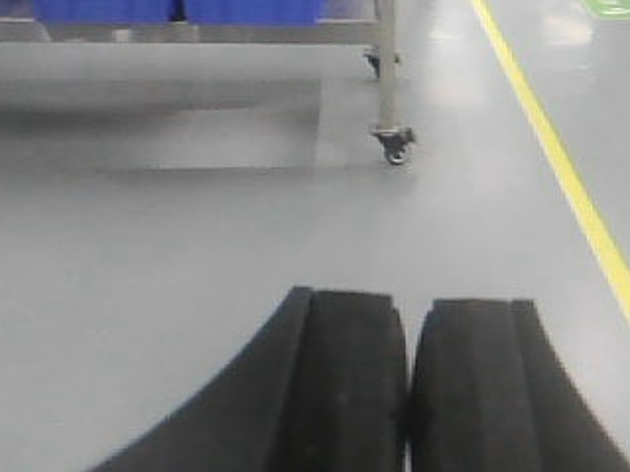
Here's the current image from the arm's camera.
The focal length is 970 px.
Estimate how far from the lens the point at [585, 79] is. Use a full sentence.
By my estimate, the point at [585, 79] is 9.8ft from the camera.
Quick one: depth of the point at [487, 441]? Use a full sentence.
The distance from the camera to the point at [487, 441] comes out to 0.3ft.
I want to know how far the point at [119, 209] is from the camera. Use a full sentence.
The camera is separated from the point at [119, 209] by 7.8ft.
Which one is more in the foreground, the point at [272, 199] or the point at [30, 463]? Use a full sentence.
Checking the point at [272, 199] against the point at [30, 463], the one with less depth is the point at [30, 463].
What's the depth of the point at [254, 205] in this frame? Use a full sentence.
In this image, the depth of the point at [254, 205] is roughly 7.9ft.
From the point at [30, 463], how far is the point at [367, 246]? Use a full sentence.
The vector from the point at [30, 463] to the point at [367, 246] has a length of 2.9ft.
